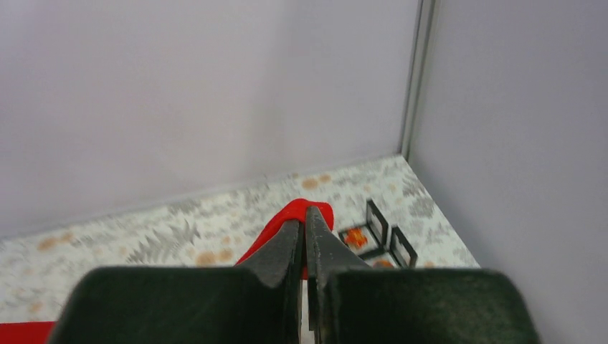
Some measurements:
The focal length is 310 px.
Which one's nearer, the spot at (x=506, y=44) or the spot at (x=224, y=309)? The spot at (x=224, y=309).
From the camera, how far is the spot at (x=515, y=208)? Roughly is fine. 485 mm.
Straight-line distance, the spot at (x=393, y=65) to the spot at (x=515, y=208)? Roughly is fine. 362 mm.
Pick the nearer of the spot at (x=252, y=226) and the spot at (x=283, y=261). The spot at (x=283, y=261).
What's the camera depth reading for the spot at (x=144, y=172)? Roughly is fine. 694 mm.
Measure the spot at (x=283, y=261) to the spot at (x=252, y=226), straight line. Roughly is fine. 612 mm.
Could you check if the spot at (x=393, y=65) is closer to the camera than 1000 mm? Yes.
